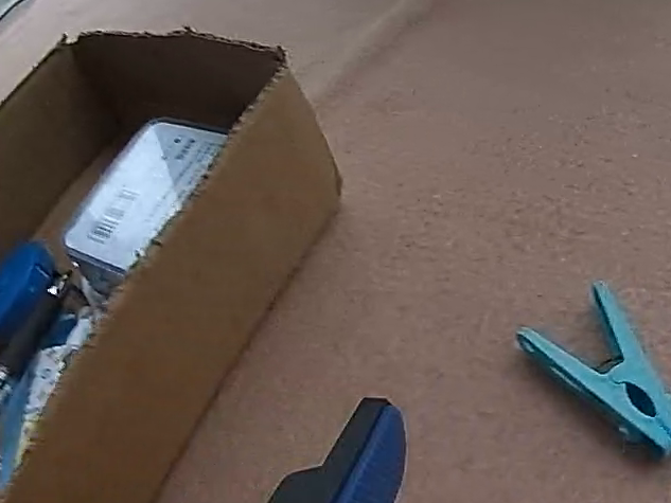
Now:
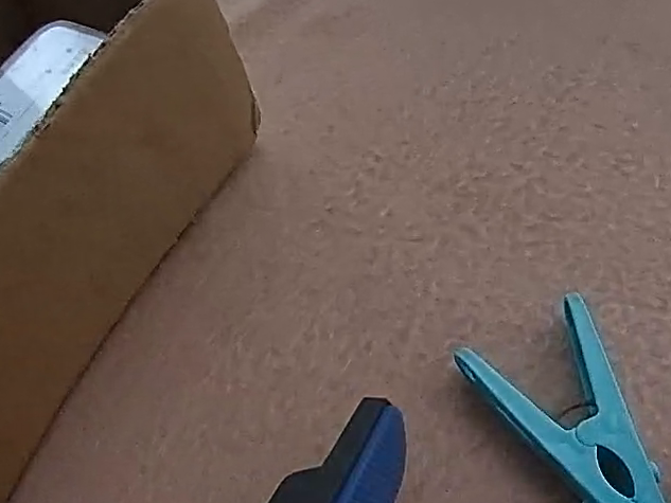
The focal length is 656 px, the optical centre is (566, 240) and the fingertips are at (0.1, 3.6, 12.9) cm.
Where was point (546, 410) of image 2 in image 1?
[588, 364]
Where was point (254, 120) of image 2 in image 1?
[338, 183]
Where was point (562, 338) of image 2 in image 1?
[595, 316]
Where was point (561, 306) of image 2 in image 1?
[591, 292]
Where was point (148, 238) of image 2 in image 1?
[268, 279]
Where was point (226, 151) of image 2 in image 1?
[320, 209]
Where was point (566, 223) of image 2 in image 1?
[590, 235]
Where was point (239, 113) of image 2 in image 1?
[327, 179]
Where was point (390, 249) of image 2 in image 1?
[459, 269]
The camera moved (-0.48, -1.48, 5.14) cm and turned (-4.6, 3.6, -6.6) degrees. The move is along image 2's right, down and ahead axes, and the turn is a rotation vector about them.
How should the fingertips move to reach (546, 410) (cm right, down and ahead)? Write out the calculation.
Match in image 1: (588, 364)
Lens distortion: small
With the camera's turn undone = (588, 364) rotated by (4.6, -3.6, 6.6) degrees = (536, 310)
Shift in y = 310 - 410 = -100 px
Pixels from centre = 310 - 240 = 70 px
Depth = (focal length * move down - pixels from centre * move ahead) / shift = (656 * (-1.48) - 70 * 5.14) / (-100) = (-970.88 - 359.8) / (-100) = -1330.68 / (-100) = 13.3 cm
Right of the camera = (x - centre x) * depth / focal length = (546 - 566) * 13.3 / 656 = -0.4 cm
Down from the camera = (y - centre y) * depth / focal length = (410 - 240) * 13.3 / 656 = 3.4 cm
Offset = (right, down, depth) - fingertips = (-0.4, 3.4, 13.3) - (0.1, 3.6, 12.9) = (-0.5, -0.2, 0.4) cm
Would closing now pinch that exact spot? yes
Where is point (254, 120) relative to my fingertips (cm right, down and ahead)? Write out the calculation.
Match in image 1: (338, 183)
Lens distortion: too large to triangulate
Depth ~ 16.8 cm
Right of the camera ~ -8.8 cm
Down from the camera ~ -3.4 cm
Offset = (right, down, depth) - fingertips = (-8.8, -3.4, 16.8) - (0.1, 3.6, 12.9) = (-8.9, -7.0, 3.9) cm
Would closing now pinch that exact spot? no
